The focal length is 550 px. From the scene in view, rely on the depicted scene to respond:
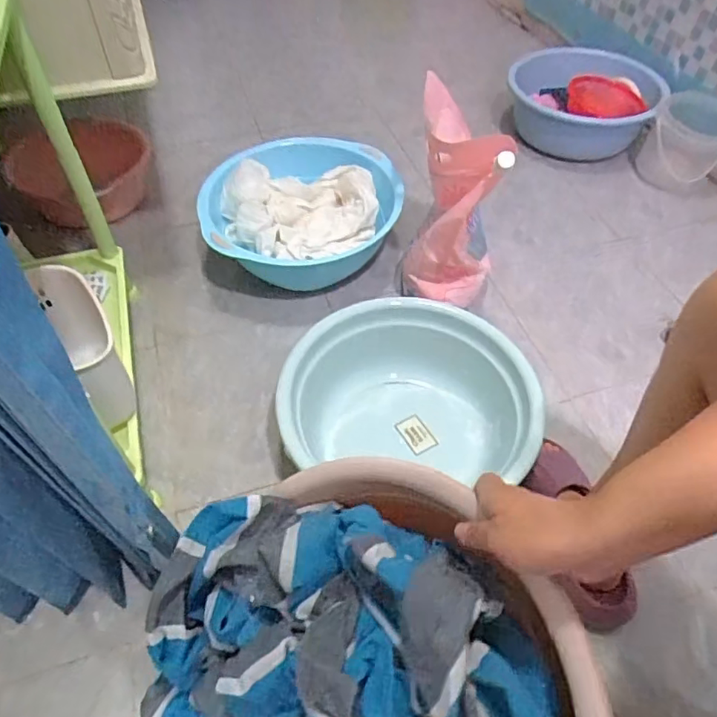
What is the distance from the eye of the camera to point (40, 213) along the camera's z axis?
3.546 ft

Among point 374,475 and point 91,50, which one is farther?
point 91,50

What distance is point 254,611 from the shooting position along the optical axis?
0.49 metres

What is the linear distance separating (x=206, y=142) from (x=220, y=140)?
37 millimetres

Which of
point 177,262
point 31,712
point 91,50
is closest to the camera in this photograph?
point 31,712

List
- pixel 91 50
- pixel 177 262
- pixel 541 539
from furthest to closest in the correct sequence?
pixel 177 262, pixel 91 50, pixel 541 539

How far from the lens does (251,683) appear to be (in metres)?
0.44

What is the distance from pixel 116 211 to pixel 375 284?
0.56 metres

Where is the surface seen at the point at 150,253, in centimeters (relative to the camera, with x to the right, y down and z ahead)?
(-40.1, -20.2, 106.1)

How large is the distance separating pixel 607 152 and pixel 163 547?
122.7 centimetres

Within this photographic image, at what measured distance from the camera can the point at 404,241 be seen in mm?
1096

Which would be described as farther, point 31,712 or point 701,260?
point 701,260

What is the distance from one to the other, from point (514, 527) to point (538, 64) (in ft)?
4.21

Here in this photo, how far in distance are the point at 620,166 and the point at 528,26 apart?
33.51 inches

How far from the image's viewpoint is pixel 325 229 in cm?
99.5

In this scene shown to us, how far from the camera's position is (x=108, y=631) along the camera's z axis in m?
0.66

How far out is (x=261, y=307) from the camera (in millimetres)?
975

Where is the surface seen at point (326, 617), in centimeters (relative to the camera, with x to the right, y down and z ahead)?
(-2.5, 20.9, 44.5)

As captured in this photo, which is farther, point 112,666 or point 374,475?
point 112,666

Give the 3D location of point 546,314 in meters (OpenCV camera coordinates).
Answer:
(0.332, -0.078, 0.972)

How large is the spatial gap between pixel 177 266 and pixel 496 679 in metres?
0.88

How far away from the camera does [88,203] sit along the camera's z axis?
0.85 metres

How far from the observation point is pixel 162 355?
0.90 meters
